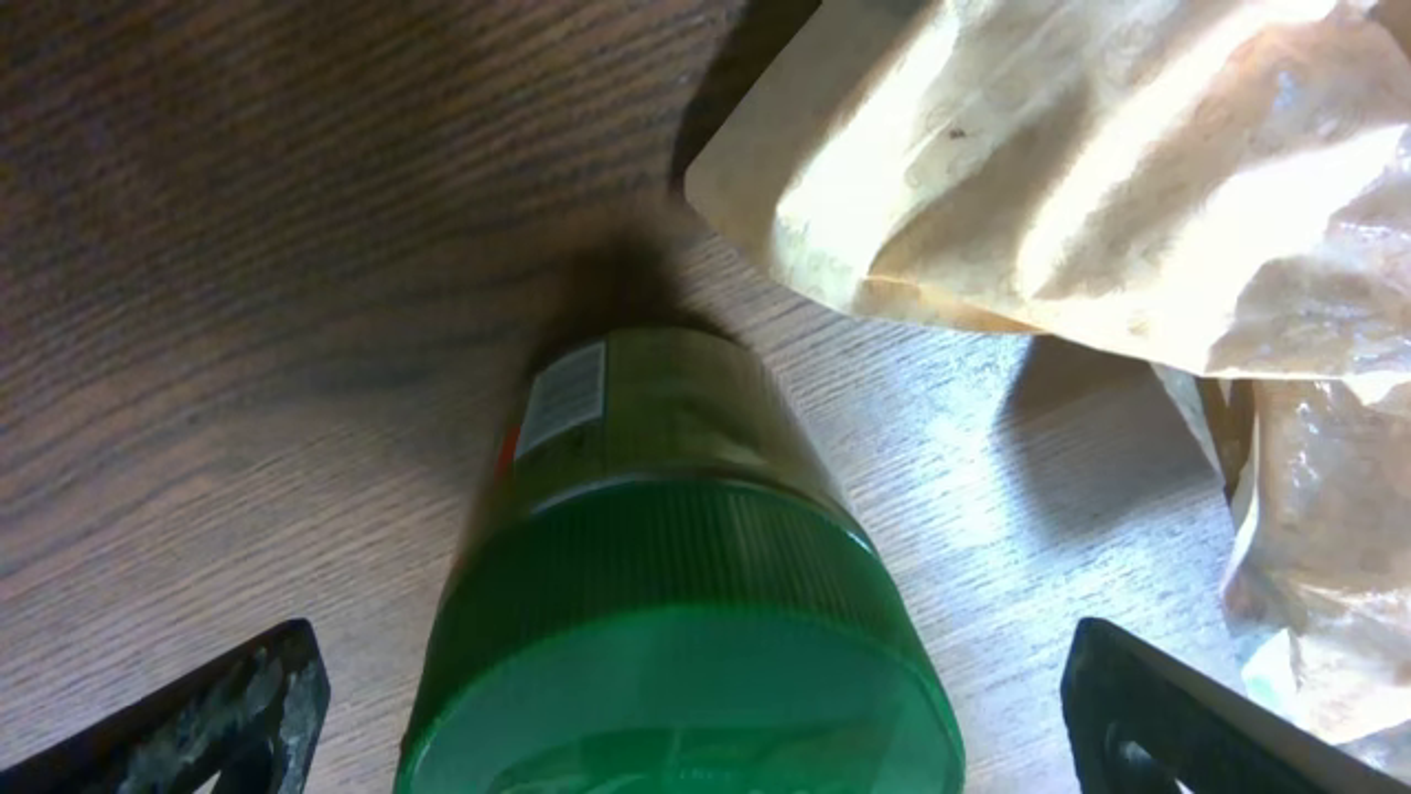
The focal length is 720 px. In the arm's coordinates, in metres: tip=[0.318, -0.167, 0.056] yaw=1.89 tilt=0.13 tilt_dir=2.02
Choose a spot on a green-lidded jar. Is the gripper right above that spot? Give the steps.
Green-lidded jar: at (677, 653)
Where the gripper would land: (697, 657)
Offset right in the picture ≈ -0.004 m
Offset up in the picture ≈ 0.018 m
Picture right, in the arm's axes = (cos(yaw), sin(yaw)) = (cos(1.89), sin(1.89)) = (-0.314, 0.949)
Picture up, in the arm's axes = (-sin(yaw), cos(yaw)) = (-0.949, -0.314)
Move = offset right × picture right + offset up × picture up = -0.004 × (-0.314, 0.949) + 0.018 × (-0.949, -0.314) = (-0.016, -0.009) m
Target = tip + move = (0.318, -0.167) + (-0.016, -0.009) = (0.302, -0.176) m
Distance to move = √((-0.016)² + (-0.009)²) = 0.018 m
Lined up (within 0.02 m)? 0.018 < 0.02, so yes
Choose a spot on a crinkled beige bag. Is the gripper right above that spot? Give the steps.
Crinkled beige bag: at (1105, 173)
Where the gripper would land: (697, 657)
Offset right in the picture ≈ 0.065 m
Offset up in the picture ≈ 0.057 m
Picture right, in the arm's axes = (cos(yaw), sin(yaw)) = (cos(1.89), sin(1.89)) = (-0.314, 0.949)
Picture up, in the arm's axes = (-sin(yaw), cos(yaw)) = (-0.949, -0.314)
Move = offset right × picture right + offset up × picture up = 0.065 × (-0.314, 0.949) + 0.057 × (-0.949, -0.314) = (-0.075, 0.044) m
Target = tip + move = (0.318, -0.167) + (-0.075, 0.044) = (0.243, -0.123) m
Distance to move = √((-0.075)² + 0.044²) = 0.087 m
Lined up (within 0.02 m)? 0.087 ≥ 0.02, so no
